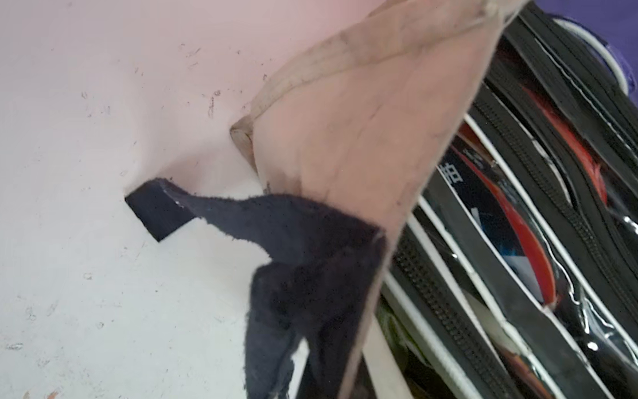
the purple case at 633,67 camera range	214 mm
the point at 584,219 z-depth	185 mm
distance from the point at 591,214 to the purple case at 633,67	97 mm
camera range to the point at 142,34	290 mm
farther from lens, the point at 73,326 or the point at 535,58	the point at 73,326
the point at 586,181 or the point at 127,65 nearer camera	the point at 586,181
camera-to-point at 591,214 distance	187 mm
